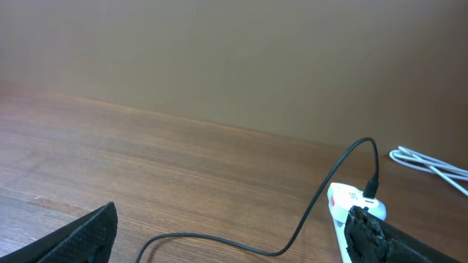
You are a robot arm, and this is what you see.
lateral correction for the white adapter located at (344, 193):
Right by 159 mm.
gripper advance to level with the white adapter located at (344, 193):
199 mm.
